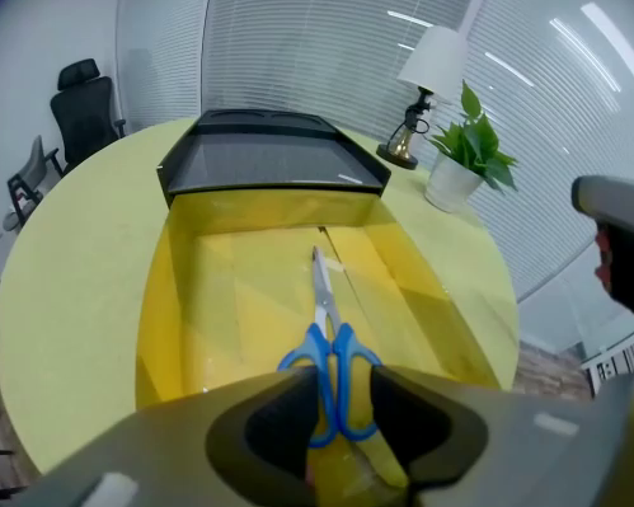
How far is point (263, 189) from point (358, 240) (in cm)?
11.4

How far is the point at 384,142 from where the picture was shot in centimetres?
69.3

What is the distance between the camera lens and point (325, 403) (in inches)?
4.05

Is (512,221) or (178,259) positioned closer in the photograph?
(178,259)

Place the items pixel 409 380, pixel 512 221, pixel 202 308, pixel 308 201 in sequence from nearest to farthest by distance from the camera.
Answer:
pixel 409 380, pixel 202 308, pixel 308 201, pixel 512 221

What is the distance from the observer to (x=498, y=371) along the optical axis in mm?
126

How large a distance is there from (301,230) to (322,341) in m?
0.119

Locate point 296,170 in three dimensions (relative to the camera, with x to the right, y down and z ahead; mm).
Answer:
(-21, -83, 187)

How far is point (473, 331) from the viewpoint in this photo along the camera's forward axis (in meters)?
0.159

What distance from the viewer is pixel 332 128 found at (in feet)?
0.923

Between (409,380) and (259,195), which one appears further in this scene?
(259,195)

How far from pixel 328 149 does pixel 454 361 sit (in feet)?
0.923

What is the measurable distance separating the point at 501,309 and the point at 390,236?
20.2 centimetres

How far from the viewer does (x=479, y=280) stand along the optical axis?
0.221 metres

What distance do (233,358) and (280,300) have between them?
0.056 m

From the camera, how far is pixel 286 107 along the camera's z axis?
0.754 metres

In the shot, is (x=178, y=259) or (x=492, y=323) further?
(x=492, y=323)

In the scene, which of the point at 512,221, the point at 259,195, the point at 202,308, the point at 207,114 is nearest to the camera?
the point at 202,308

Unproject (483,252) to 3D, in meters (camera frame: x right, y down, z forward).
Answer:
(0.303, -0.008, 0.277)

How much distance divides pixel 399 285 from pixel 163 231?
0.201 meters

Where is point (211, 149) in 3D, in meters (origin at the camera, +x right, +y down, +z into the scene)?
(-0.119, -0.117, 0.193)

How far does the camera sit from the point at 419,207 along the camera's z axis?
327mm

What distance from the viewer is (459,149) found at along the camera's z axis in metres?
0.270
